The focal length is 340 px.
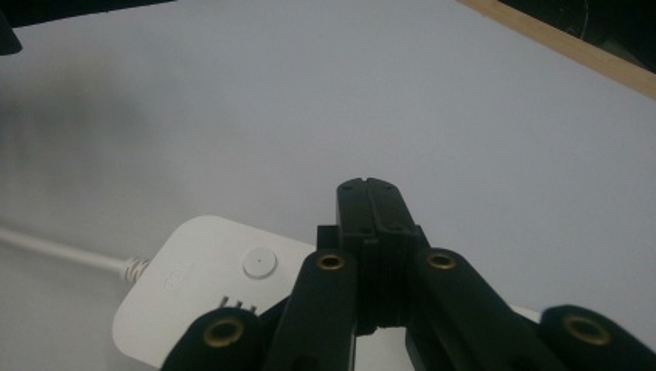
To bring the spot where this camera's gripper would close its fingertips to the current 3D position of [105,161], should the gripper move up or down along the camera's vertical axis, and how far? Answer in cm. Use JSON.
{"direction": "up", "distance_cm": 2.3}

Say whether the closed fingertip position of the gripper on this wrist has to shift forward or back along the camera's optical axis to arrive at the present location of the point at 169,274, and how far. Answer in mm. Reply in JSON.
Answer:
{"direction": "forward", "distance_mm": 34}

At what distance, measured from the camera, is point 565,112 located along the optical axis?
28.8 cm

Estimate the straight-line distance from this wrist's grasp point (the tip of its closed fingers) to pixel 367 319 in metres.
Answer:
0.04

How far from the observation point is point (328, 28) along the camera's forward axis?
367 millimetres

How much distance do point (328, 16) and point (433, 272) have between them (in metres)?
0.39

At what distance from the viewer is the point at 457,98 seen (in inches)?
11.56

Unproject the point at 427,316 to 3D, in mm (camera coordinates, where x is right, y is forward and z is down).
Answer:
(19, 63, 25)

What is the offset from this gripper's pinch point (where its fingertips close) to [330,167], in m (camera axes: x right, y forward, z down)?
(-0.007, 0.121, -0.019)

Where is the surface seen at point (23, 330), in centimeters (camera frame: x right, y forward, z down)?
(-14.3, 15.8, 6.8)

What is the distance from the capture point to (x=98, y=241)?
7.47 inches

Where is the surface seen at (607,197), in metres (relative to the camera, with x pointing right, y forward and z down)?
(0.191, 0.228, 0.008)

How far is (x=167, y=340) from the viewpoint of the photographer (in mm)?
130

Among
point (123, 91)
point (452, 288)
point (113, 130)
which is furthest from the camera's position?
point (123, 91)

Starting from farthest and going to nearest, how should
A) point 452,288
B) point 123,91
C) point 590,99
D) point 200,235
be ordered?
point 590,99, point 123,91, point 200,235, point 452,288

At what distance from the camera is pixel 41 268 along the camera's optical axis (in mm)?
177

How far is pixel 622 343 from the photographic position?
50mm

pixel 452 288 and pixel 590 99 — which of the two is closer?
pixel 452 288

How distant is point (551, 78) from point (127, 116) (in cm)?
37.9

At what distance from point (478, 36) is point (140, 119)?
34.9 cm

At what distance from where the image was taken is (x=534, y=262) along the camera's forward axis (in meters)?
0.19

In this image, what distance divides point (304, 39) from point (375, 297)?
32.7 cm

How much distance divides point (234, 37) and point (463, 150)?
0.825 feet

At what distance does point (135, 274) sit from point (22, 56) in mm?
287

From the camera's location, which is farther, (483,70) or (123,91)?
(483,70)

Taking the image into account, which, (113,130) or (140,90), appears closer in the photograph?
(113,130)

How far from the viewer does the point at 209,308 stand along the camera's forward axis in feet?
0.45
